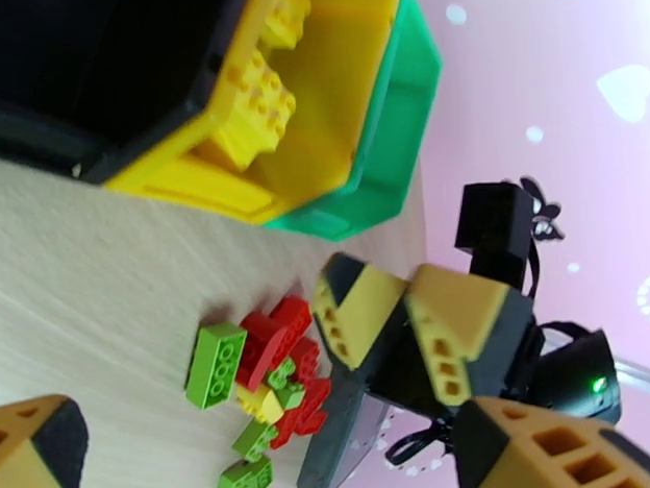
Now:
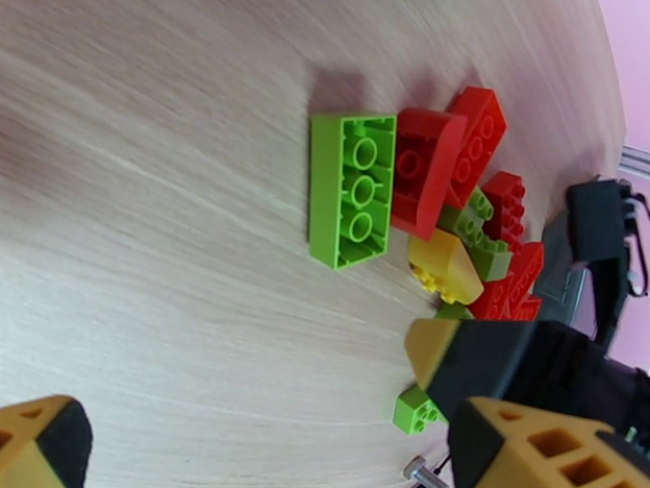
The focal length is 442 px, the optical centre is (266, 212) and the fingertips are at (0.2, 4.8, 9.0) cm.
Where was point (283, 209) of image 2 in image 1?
[176, 374]
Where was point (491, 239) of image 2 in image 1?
[291, 383]
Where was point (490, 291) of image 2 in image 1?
[287, 414]
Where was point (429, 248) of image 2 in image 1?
[252, 392]
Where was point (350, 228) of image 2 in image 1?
[212, 389]
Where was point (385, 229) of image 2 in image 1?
[230, 388]
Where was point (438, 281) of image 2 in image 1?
[254, 410]
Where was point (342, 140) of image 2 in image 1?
[218, 347]
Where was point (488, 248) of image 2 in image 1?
[288, 389]
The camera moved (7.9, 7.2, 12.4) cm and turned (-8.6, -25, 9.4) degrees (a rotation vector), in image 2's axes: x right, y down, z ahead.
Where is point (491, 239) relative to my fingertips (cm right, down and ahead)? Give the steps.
In image 1: (291, 383)
Lens distortion: too large to triangulate
Estimated depth ≈ 28.0 cm
Right of the camera ≈ 15.9 cm
Down from the camera ≈ 1.9 cm
Offset = (right, down, depth) - fingertips = (15.9, 1.9, 28.0) - (0.2, 4.8, 9.0) = (15.7, -2.9, 19.0) cm
If I closed now, would that point be between the fingertips? no
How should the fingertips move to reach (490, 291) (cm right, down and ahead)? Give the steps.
In image 1: (287, 414)
Lens distortion: too large to triangulate
Estimated depth ≈ 28.2 cm
Right of the camera ≈ 16.1 cm
Down from the camera ≈ 5.7 cm
Offset = (right, down, depth) - fingertips = (16.1, 5.7, 28.2) - (0.2, 4.8, 9.0) = (15.9, 0.9, 19.2) cm
If I closed now, would that point be between the fingertips? no
